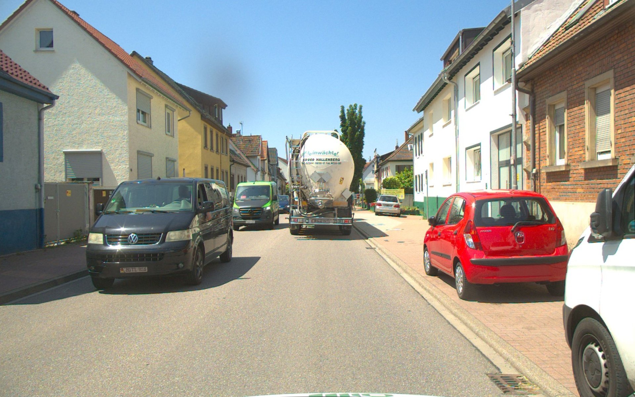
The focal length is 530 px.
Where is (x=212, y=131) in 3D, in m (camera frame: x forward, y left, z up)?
(41.54, 8.59, 4.72)

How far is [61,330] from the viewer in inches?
257

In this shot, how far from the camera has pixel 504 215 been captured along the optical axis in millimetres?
7675

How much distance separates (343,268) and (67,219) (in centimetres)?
1110

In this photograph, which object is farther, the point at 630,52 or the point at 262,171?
the point at 262,171

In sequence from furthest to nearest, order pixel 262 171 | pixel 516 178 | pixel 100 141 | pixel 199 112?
pixel 262 171 > pixel 199 112 > pixel 100 141 > pixel 516 178

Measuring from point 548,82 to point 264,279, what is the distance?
9068 millimetres

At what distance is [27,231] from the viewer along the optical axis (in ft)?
49.3

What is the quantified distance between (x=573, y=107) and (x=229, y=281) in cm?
871

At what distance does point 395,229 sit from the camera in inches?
916

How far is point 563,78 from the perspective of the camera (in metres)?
13.0

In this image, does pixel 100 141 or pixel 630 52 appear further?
pixel 100 141

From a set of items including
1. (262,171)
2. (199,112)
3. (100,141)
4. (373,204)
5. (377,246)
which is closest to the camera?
(377,246)

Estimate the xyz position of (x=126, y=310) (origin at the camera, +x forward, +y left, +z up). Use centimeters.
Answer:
(754, 277, -155)

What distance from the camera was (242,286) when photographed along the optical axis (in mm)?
9299

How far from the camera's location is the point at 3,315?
295 inches

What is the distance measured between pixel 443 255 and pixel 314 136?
11447mm

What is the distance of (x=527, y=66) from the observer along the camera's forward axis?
47.0ft

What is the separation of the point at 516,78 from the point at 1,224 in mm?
13930

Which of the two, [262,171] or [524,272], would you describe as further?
[262,171]

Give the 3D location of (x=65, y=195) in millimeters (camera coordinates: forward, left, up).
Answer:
(17869, 8600, -3)

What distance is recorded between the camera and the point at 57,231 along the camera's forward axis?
17278 millimetres

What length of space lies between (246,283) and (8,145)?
8.82 m
